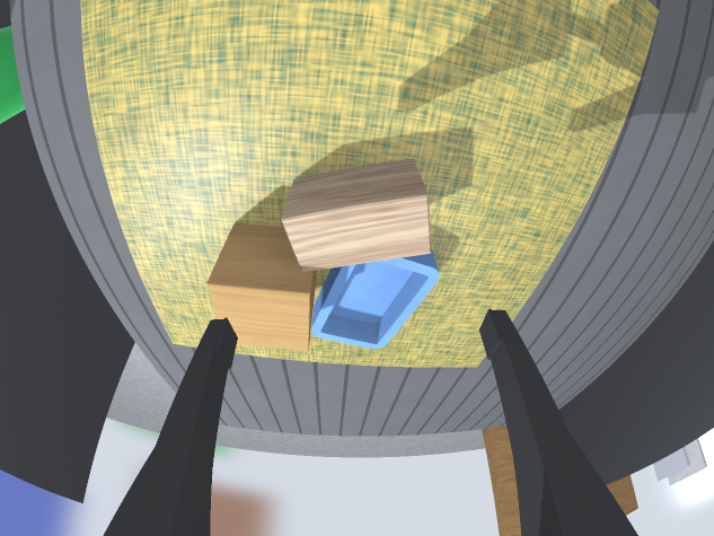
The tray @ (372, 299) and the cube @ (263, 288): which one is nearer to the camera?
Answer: Looks like the cube.
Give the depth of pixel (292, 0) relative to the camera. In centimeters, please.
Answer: Roughly 11.9 cm from the viewpoint.
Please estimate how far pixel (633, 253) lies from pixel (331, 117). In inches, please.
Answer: Close to 12.3 in.
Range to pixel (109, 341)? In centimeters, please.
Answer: That's 53.5 cm.
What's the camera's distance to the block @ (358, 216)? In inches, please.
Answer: About 6.2 in.
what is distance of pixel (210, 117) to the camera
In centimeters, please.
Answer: Its depth is about 16.1 cm.
